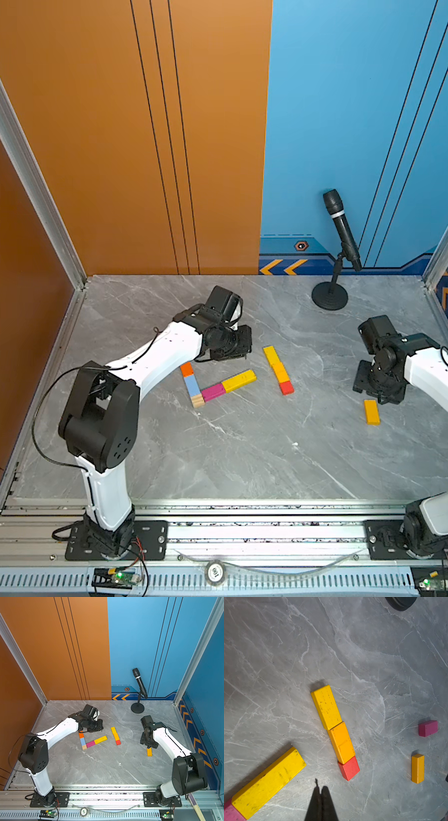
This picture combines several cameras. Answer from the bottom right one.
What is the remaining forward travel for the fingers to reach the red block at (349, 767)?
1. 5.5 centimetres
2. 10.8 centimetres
2. 10.8 centimetres
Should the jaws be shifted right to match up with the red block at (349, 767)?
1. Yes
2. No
1. Yes
